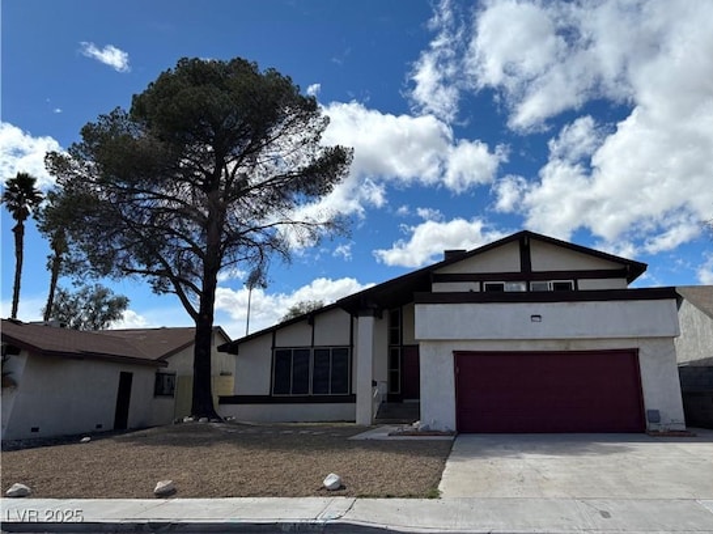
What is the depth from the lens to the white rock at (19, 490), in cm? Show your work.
Edge pixels: (6, 491), (31, 490)
Real span parallel to the image plane ≈ 37.2 cm
Span in pixels = sqrt((31 - 6)^2 + (491 - 490)^2) = 25 px
Focal length ≈ 610 px
Depth = focal length * real span / span in pixels = 610 * 37.2 / 25 = 907.7 cm
